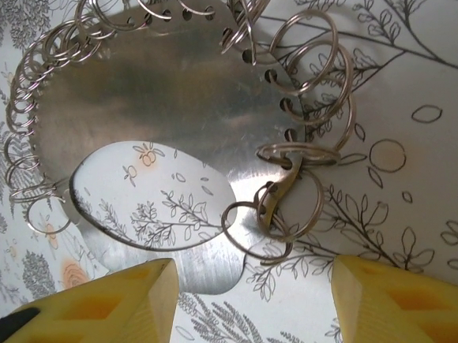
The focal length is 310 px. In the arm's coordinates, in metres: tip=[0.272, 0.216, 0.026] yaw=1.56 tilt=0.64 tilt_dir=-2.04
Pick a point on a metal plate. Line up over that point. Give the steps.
Metal plate: at (159, 84)
Going straight down, the gripper lands at: (277, 251)
Offset right in the image ~ -0.051 m
Offset up in the image ~ 0.057 m
Image right, in the arm's axes = (cos(yaw), sin(yaw)) = (cos(1.56), sin(1.56)) = (0.011, 1.000)
Image up, in the arm's axes = (-sin(yaw), cos(yaw)) = (-1.000, 0.011)
Move = offset right * image right + offset up * image up = -0.051 * (0.011, 1.000) + 0.057 * (-1.000, 0.011) = (-0.058, -0.050) m
Goal = tip + move = (0.272, 0.216) + (-0.058, -0.050) = (0.214, 0.166) m
Distance to move = sqrt((-0.058)**2 + (-0.050)**2) = 0.077 m
Lined up before the move (within 0.02 m)? 0.077 >= 0.02, so no
